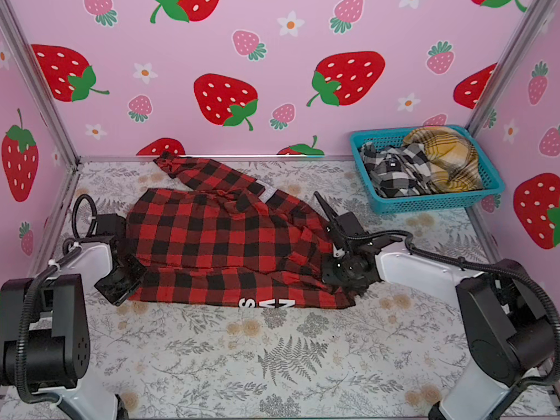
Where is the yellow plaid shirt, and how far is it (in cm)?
(454, 163), 108.9 cm
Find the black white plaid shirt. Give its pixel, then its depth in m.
(405, 170), 1.076 m
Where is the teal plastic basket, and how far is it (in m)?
(493, 185), 1.054 m
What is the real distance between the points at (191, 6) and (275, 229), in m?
0.572
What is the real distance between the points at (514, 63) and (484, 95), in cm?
11.9
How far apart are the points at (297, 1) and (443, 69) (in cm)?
43.3
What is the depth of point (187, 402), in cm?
80.7
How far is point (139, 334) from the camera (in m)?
0.894
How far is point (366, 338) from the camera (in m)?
0.888
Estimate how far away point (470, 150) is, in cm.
111.3
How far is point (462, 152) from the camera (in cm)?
109.4
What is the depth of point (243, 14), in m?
0.936
